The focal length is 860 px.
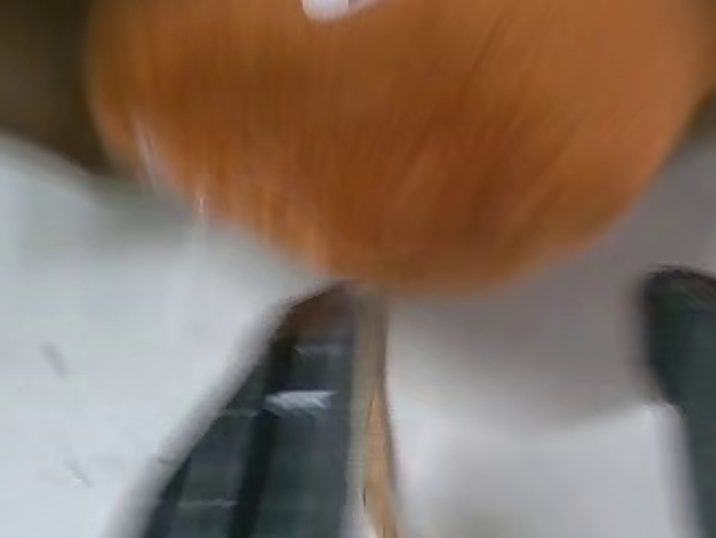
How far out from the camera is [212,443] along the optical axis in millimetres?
72

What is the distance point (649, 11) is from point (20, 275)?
0.11 metres

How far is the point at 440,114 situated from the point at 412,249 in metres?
0.02

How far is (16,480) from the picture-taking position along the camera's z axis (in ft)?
0.44

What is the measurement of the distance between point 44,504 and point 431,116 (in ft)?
0.26

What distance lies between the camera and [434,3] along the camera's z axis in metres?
0.11

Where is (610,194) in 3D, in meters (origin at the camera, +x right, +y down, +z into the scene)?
(0.032, -0.009, 0.105)

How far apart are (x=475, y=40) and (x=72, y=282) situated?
0.08m

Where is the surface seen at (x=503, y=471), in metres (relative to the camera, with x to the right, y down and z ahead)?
(0.022, 0.030, 0.130)

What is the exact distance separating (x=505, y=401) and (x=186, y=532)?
7.8 centimetres

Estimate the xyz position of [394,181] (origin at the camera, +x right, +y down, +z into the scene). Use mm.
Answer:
(5, -11, 106)

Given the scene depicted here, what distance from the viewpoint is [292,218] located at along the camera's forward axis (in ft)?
0.37

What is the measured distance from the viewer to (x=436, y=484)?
0.428 feet

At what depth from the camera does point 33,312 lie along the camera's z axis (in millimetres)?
146

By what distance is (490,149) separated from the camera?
0.10 m

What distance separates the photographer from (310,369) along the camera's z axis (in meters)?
0.08

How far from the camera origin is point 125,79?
11.7cm
